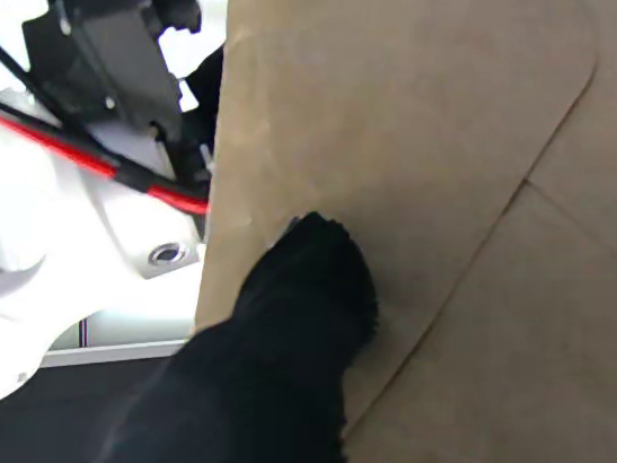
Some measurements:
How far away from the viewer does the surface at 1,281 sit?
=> The depth is 7.8 inches.
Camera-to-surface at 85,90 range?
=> The camera is 7.5 inches from the surface at 85,90.
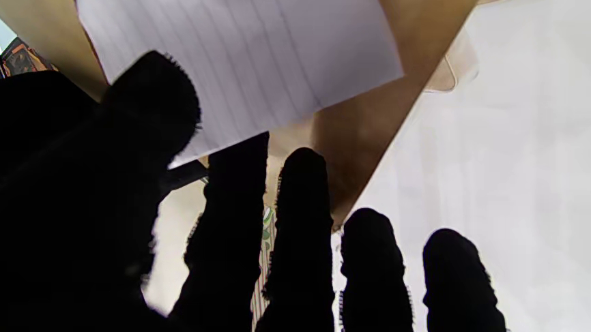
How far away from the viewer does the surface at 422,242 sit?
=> The depth is 21.6 inches.
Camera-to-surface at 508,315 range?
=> The camera is 19.7 inches from the surface at 508,315.
